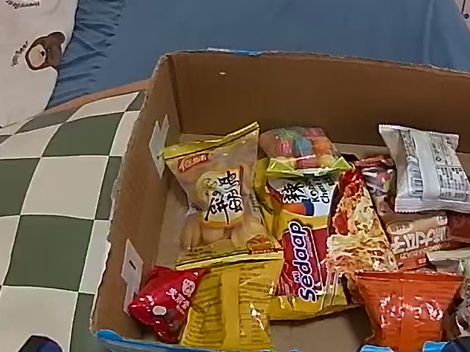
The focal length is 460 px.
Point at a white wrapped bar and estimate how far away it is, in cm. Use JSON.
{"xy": [429, 167], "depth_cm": 37.5}
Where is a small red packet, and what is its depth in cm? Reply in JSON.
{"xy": [165, 302], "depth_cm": 33.4}
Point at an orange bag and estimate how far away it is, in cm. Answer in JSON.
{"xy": [407, 306], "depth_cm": 32.1}
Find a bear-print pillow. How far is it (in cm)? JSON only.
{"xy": [1, 52], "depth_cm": 111.3}
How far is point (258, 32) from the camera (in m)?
1.219
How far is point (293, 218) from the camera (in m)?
0.378
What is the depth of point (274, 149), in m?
0.415
